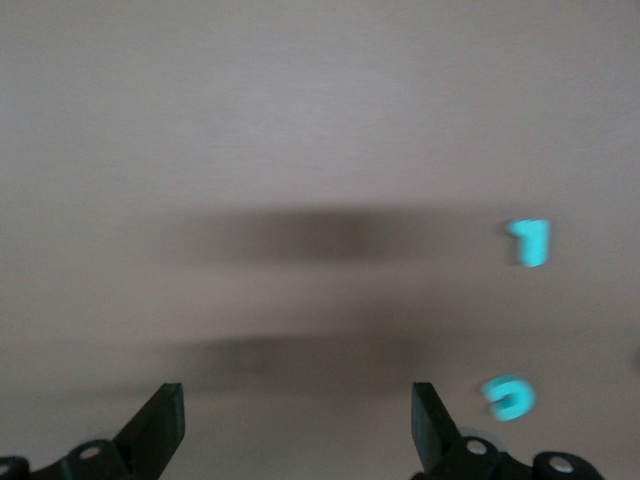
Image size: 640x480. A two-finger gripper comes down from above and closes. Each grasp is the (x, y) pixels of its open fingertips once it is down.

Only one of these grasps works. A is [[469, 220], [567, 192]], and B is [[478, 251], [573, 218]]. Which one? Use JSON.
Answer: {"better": "B", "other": "slips"}

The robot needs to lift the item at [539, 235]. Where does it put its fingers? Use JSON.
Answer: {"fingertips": [[509, 184], [540, 293]]}

